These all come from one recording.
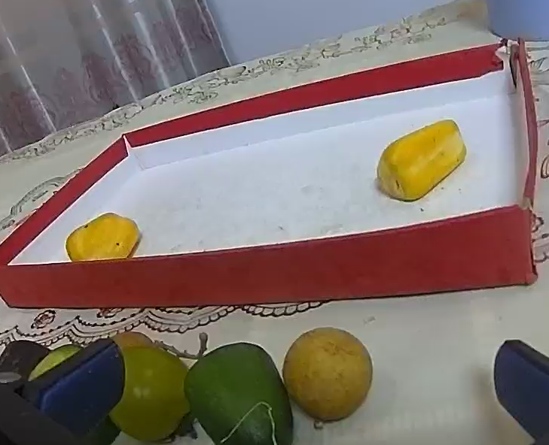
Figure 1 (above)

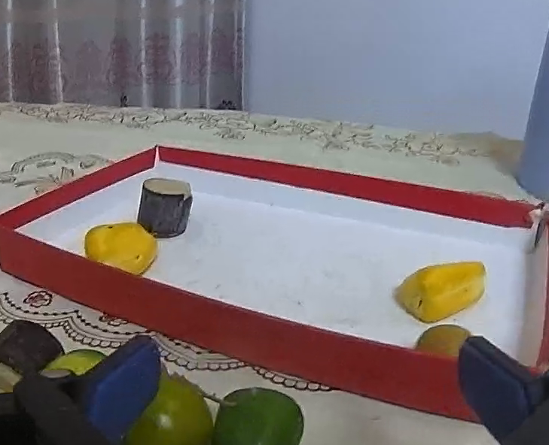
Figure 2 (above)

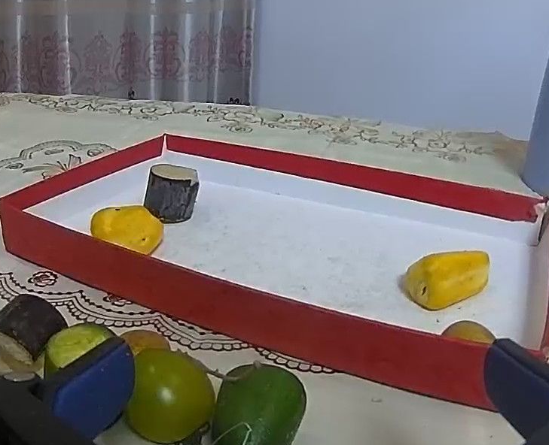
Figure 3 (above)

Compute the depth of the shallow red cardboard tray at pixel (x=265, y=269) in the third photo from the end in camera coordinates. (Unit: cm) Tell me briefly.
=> About 22.6 centimetres from the camera.
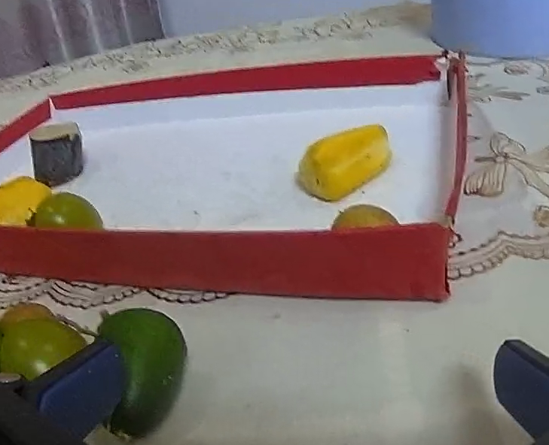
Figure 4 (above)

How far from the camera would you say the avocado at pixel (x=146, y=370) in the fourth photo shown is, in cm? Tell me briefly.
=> Its depth is about 16.5 centimetres.
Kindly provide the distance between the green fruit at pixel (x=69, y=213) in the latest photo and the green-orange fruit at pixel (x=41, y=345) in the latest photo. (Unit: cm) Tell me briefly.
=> Approximately 9.0 centimetres.
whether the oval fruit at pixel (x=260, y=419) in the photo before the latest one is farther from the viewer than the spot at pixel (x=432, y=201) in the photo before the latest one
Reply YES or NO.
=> NO
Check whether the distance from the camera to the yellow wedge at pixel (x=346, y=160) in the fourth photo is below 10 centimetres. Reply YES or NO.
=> NO
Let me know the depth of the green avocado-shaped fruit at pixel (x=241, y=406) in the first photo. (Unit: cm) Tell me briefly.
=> Around 16.0 centimetres.
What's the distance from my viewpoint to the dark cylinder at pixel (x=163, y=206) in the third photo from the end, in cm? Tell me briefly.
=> 36.1 centimetres, roughly.
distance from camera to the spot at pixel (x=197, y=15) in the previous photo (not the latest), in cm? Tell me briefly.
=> Approximately 134.0 centimetres.
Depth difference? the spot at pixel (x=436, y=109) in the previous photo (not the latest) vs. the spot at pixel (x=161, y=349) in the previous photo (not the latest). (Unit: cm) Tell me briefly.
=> Roughly 98.9 centimetres farther from the camera.
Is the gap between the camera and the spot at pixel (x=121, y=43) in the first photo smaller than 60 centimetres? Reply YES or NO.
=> NO
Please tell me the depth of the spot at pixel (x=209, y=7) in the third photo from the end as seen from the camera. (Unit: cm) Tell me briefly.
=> I'd say 137.2 centimetres.
